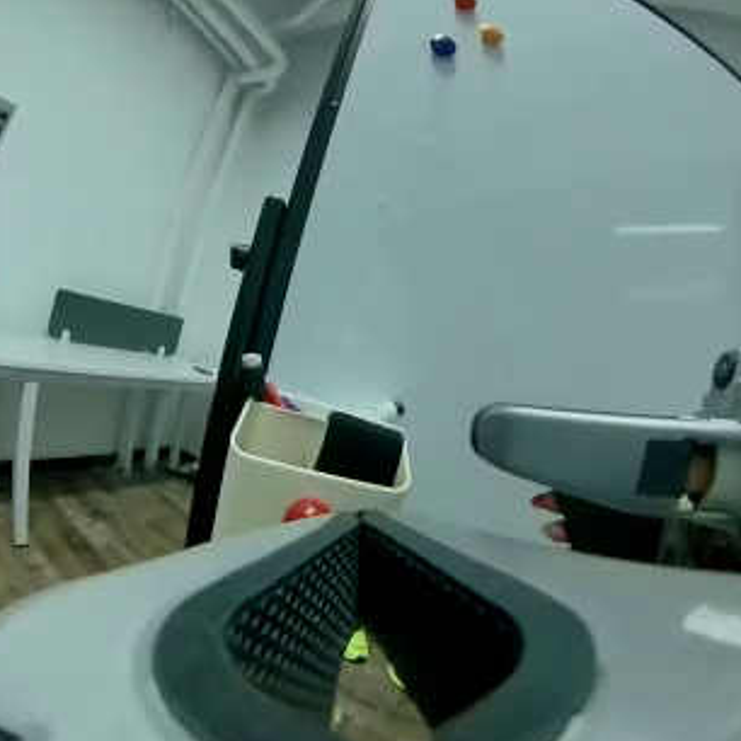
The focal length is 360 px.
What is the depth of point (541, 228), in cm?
33.3
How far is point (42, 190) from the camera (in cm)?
141.8
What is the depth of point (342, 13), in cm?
205.2
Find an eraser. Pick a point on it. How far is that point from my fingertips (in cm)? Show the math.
Where the fingertips would meet: pixel (371, 509), depth ≈ 11.0 cm
Eraser: pixel (362, 444), depth ≈ 23.4 cm
Ahead = object depth - fingertip depth = 23.4 - 11.0 = 12.4 cm
Right of the fingertips ≈ 0.3 cm
Down from the fingertips ≈ 1.4 cm
Distance = √(ahead² + right² + down²) = √(12.4² + 0.3² + 1.4²) = 12.5 cm
